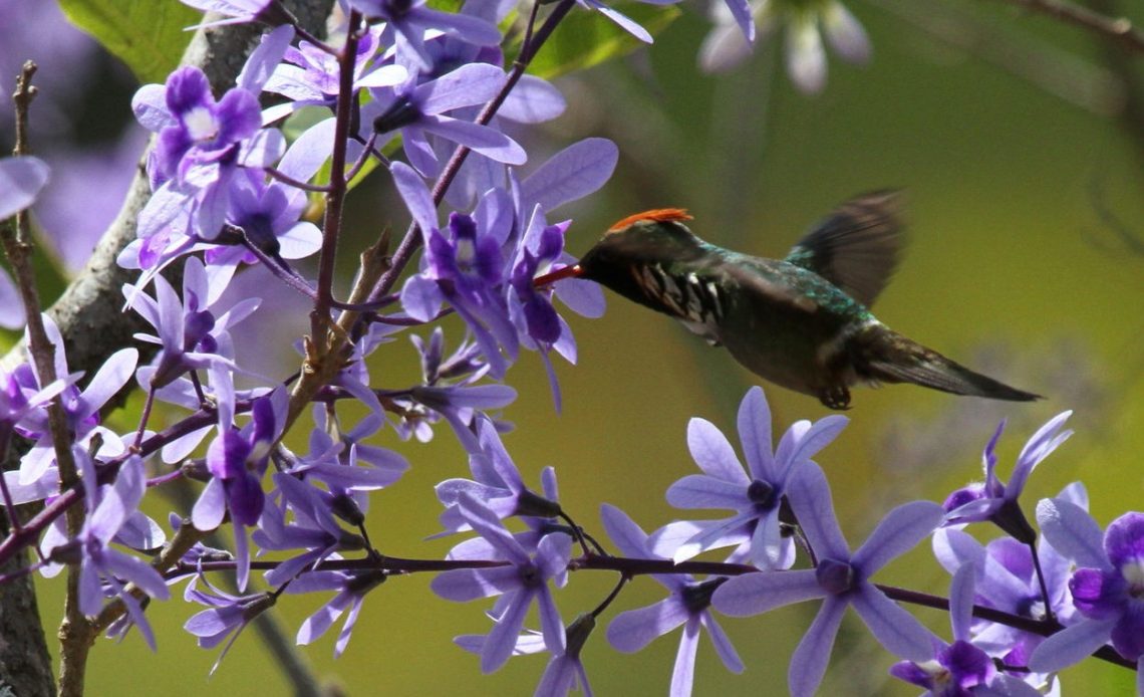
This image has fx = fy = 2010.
The maximum extent of the hummingbird at x=784, y=300 is roughly 8.1 centimetres.
The physical width of the hummingbird at x=784, y=300 comes out to 3.0 centimetres.
Relative to the camera, the hummingbird at x=784, y=300 sits at a depth of 31.0 centimetres.
